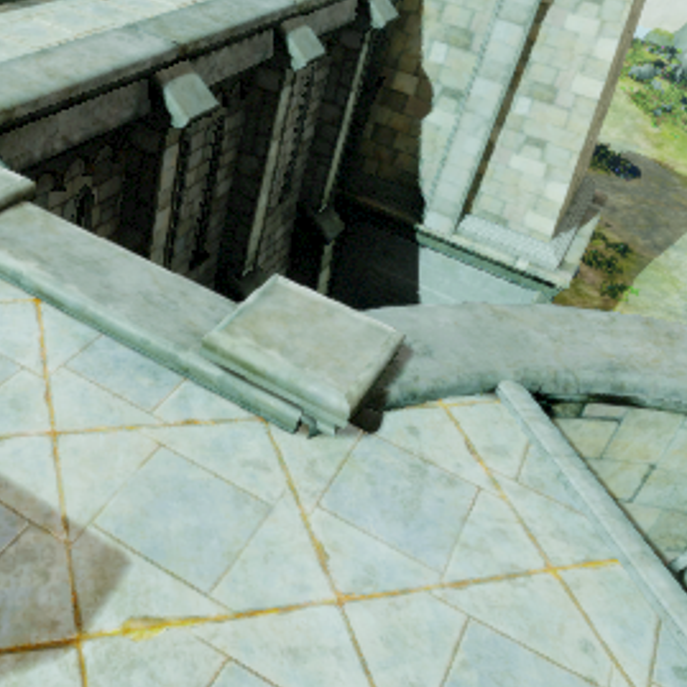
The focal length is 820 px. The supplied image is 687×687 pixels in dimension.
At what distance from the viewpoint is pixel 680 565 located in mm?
7371

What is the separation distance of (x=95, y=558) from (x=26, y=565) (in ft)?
1.05

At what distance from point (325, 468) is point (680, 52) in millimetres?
54679

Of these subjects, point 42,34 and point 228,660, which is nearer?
point 228,660

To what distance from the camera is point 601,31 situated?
15828mm

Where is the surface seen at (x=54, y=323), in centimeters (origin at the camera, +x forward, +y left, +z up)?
(511, 189, 14)

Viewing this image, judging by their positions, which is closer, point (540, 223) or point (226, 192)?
point (226, 192)

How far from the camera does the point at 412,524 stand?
15.1ft

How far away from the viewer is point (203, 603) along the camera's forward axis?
387cm

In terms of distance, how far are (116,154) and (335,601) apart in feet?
23.0

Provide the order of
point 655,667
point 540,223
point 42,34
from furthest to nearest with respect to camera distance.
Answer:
point 540,223 → point 42,34 → point 655,667

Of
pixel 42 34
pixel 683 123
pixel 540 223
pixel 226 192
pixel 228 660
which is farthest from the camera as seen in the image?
pixel 683 123

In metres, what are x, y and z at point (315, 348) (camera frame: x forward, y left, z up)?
(4.95, 0.20, -0.01)

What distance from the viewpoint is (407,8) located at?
16845 mm

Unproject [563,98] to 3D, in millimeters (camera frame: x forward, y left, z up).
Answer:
(16589, -4226, 4908)

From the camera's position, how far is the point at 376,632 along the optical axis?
4033 mm

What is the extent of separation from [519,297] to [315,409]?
47.6 ft

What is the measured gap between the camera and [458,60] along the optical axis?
55.6 ft

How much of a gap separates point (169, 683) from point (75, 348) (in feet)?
7.26

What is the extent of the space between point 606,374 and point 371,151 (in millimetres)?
13363

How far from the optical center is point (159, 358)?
5.05m

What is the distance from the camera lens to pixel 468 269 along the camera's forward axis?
1876 cm

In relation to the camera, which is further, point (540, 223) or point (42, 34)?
point (540, 223)
